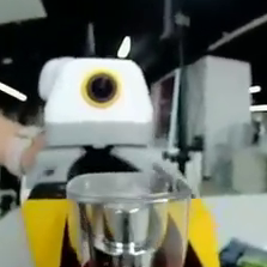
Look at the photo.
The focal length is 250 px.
The surface at (243,31) is it farther from camera than the surface at (163,260)? Yes or no?

Yes

What's the distance to the surface at (217,144) from the camera position?

172.7 inches

I want to know how far the green packet seen at (254,265) is from the camera.

11.8 inches

